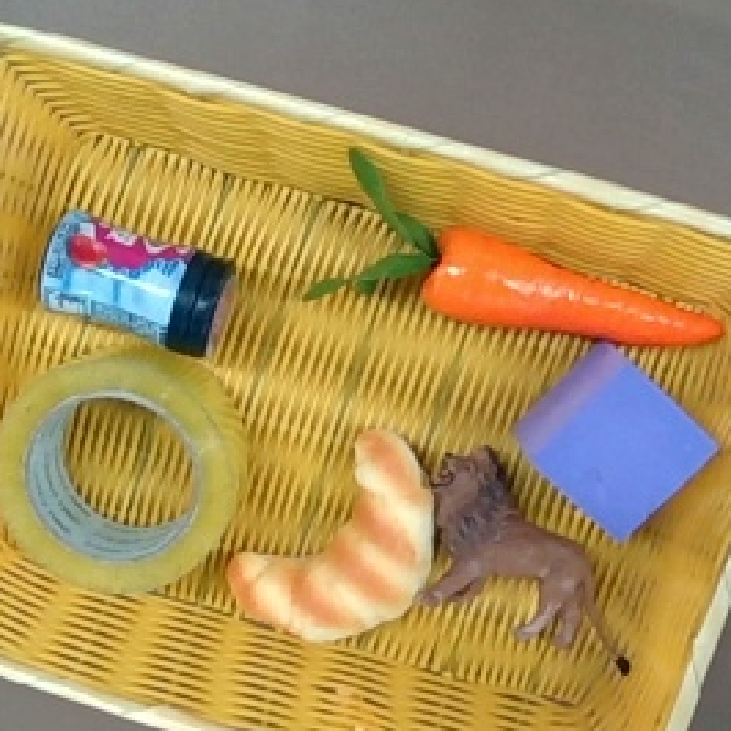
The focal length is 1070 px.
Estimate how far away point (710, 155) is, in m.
0.50
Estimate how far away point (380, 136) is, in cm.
43.4
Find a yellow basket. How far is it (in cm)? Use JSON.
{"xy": [438, 707], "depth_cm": 53.6}
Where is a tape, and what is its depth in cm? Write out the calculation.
Position in the image: (97, 553)
Endpoints: (96, 357), (143, 589)
Span in the image = √((143 - 96)² + (589 - 357)²) = 237 px
Real span ≈ 10.9 cm
Distance = focal length · real span / span in the image = 1070 · 10.9 / 237 = 49.2 cm
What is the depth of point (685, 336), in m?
0.49
